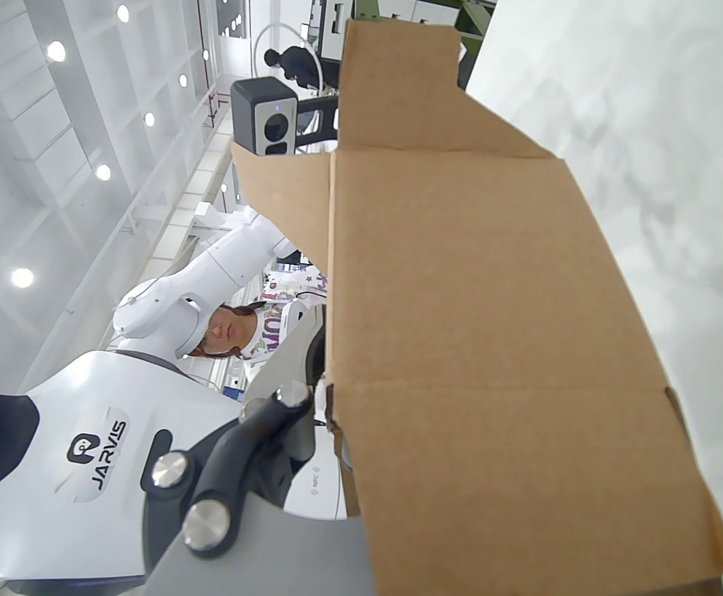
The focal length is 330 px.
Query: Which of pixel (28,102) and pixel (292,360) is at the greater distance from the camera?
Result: pixel (28,102)
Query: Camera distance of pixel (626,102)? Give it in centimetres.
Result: 23.7 cm
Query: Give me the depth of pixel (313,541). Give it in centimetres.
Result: 5.4 cm
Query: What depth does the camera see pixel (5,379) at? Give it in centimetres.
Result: 340.7 cm
